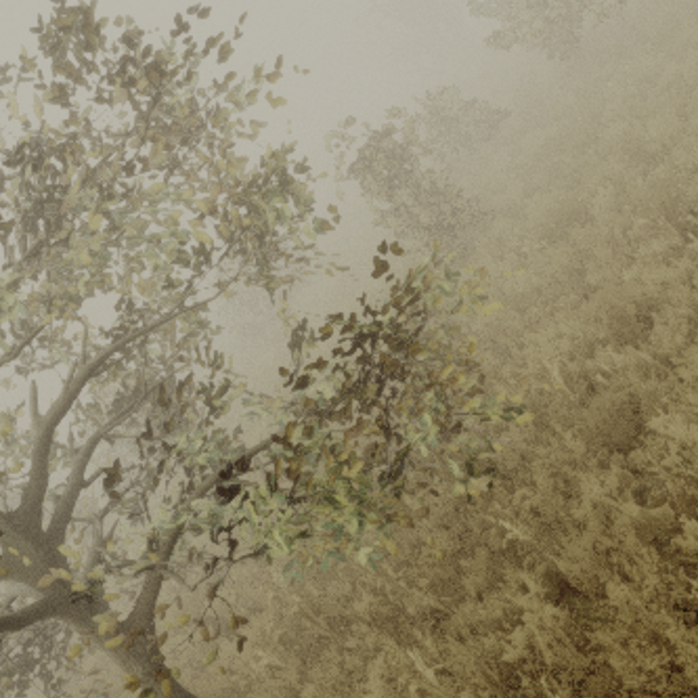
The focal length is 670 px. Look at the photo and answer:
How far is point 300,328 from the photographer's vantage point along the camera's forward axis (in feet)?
22.5

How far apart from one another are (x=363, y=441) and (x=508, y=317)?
250cm

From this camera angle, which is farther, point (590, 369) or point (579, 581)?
point (590, 369)

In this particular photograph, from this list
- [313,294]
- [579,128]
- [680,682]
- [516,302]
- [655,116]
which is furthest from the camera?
[313,294]

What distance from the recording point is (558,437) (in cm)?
561

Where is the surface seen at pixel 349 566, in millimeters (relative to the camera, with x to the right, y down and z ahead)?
(-15, 2171, 6787)

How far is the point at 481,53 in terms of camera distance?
105 ft

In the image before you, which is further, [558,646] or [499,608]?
[499,608]

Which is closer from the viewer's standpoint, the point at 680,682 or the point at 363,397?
the point at 680,682

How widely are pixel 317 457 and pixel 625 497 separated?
7.45ft

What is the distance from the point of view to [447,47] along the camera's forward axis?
1262 inches

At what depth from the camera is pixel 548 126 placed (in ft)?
42.7

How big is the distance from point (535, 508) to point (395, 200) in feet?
22.9

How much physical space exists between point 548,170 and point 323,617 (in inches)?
338

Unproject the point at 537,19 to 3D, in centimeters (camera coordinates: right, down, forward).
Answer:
(357, -630, 1282)

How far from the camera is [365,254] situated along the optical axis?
1850 cm

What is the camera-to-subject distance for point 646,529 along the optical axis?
16.1ft

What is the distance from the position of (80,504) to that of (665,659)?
18.7 metres

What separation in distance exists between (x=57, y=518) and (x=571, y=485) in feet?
14.9

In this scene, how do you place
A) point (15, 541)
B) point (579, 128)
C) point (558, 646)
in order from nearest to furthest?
point (558, 646), point (15, 541), point (579, 128)

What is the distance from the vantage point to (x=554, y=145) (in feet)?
39.9

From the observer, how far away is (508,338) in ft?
26.6
